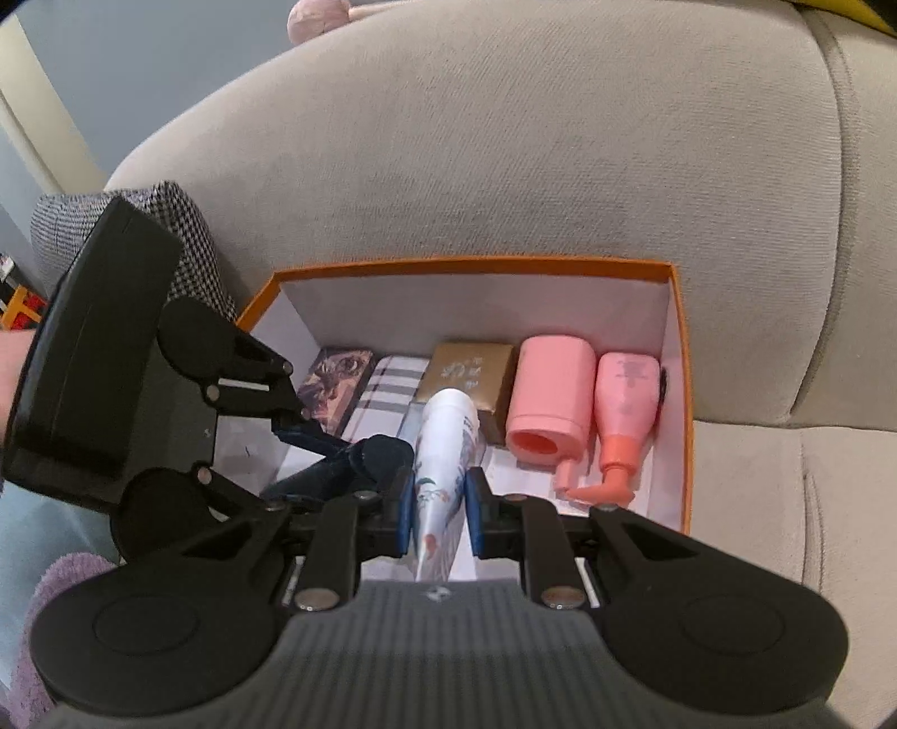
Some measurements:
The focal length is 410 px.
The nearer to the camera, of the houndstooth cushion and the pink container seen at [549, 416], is the pink container.
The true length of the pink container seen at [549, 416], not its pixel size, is 8.4 centimetres.
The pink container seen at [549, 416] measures 5.0 centimetres across.
